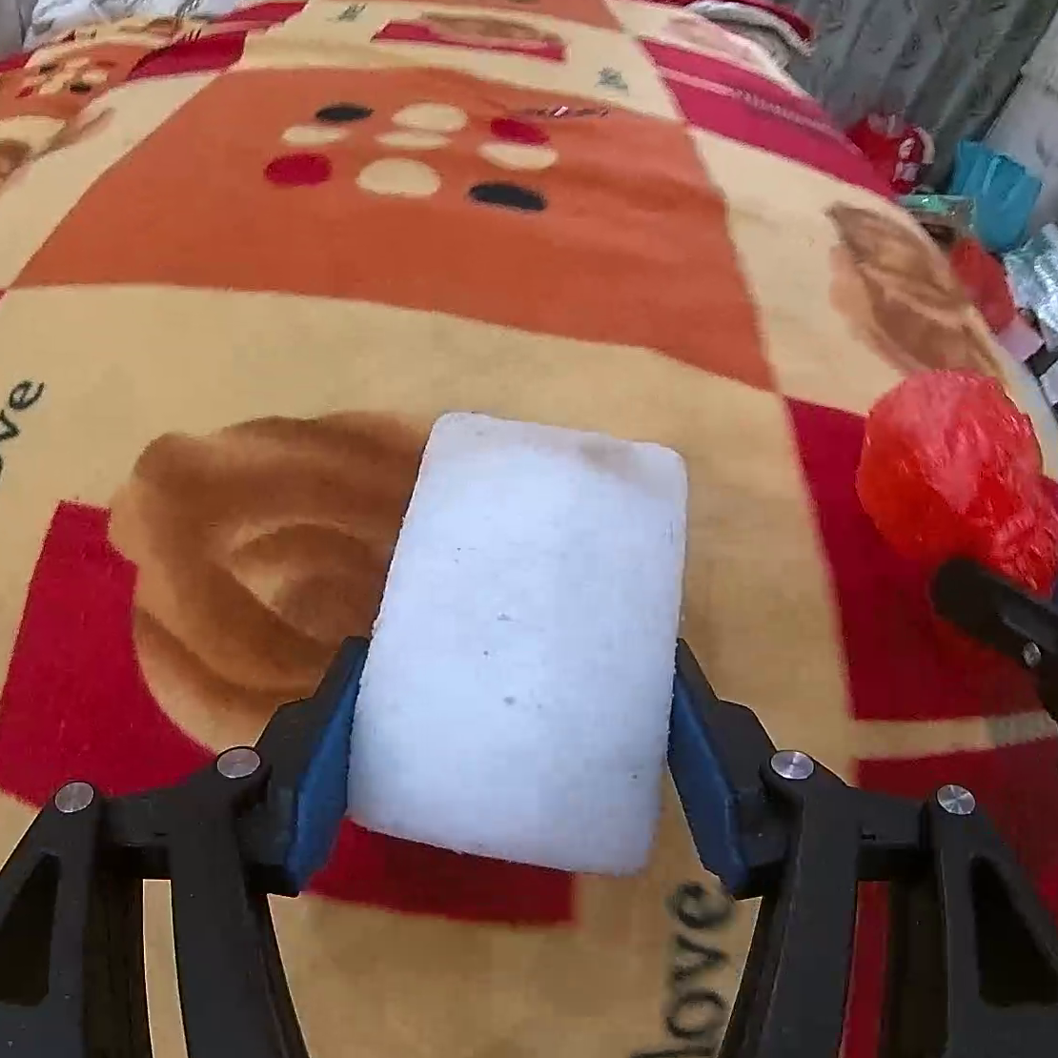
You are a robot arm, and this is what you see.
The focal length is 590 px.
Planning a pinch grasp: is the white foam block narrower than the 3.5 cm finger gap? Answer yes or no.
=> no
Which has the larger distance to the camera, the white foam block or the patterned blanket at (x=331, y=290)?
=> the patterned blanket
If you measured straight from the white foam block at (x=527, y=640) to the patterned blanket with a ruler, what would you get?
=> 15.4 cm
